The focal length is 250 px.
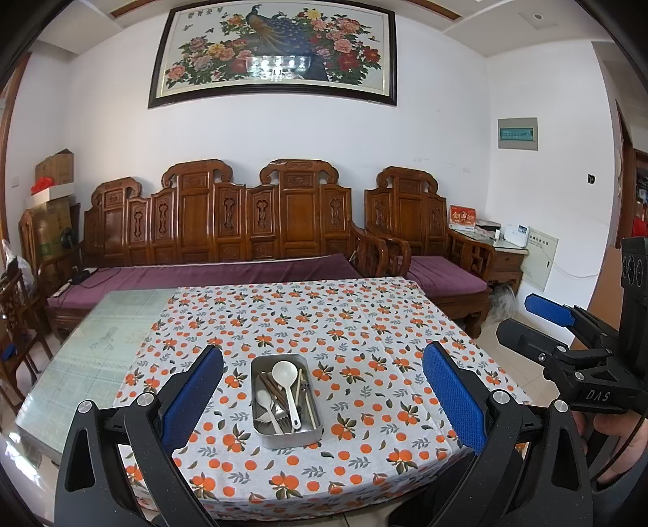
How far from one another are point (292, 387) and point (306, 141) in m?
1.540

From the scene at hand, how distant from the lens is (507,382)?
0.487m

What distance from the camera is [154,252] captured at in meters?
1.441

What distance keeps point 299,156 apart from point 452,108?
1403mm

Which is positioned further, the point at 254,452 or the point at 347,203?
the point at 347,203

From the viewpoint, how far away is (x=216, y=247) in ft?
5.020

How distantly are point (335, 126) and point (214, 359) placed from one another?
1777 mm

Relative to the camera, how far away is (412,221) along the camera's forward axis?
1.763m

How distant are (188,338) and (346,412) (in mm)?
488

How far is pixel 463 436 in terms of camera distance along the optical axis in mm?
67

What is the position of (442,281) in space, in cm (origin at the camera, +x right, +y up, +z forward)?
(67.0, -3.2, 130.2)

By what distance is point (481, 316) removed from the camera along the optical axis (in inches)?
55.54

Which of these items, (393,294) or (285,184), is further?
(285,184)

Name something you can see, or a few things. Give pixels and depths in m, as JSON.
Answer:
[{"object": "orange-print cloth", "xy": [365, 324], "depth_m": 0.759}, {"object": "white ladle spoon", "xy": [286, 377], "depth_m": 0.508}, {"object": "carved wooden sofa", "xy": [227, 235], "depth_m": 1.538}, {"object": "wooden armchair", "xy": [425, 243], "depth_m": 1.799}, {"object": "rectangular metal tray", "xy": [312, 434], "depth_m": 0.366}]

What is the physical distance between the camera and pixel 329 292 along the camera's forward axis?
95.9 cm

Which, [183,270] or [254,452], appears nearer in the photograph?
[254,452]

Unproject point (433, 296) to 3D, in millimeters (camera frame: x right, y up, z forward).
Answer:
(584, -108, 1239)

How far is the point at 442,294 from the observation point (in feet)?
4.106
